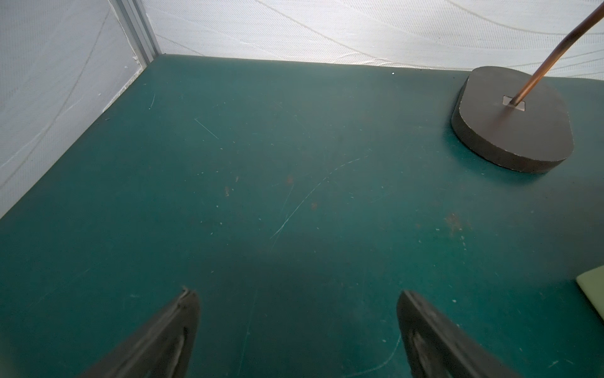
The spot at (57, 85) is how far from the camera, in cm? Depth: 25.6 cm.
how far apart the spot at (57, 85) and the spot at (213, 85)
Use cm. Estimated: 17.9 cm.
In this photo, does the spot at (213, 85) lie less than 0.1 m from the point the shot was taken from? No.
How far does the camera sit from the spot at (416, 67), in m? Roughly 0.380 m.
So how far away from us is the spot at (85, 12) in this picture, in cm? I'd say 28.4 cm.
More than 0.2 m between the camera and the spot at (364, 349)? No.
